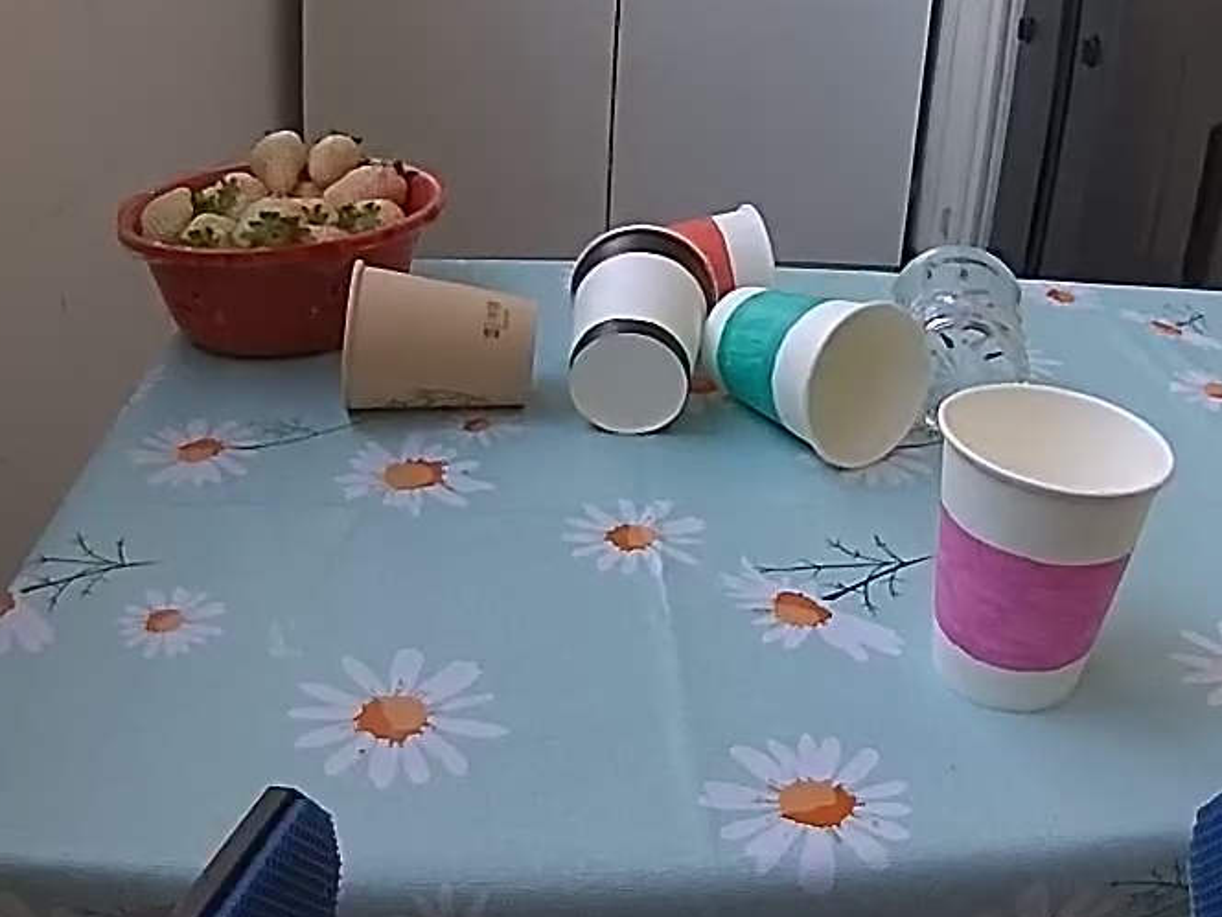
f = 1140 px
[request] Horizontal direction for moving the red bowl @ (238, 302) to the pink-banded paper cup @ (1026, 568)? (left/right)
[reply] Right
[request] Is the red bowl @ (238, 302) supposed to come closer to the camera or go farther from the camera to get to the pink-banded paper cup @ (1026, 568)?
[reply] Closer
[request] Suppose the fingers open to 100mm. Is the pink-banded paper cup @ (1026, 568) narrow enough to slip between them? (yes/no)
[reply] Yes
[request] is the pink-banded paper cup @ (1026, 568) down or up from the red bowl @ (238, 302) in the photo? one word answer
[reply] Down
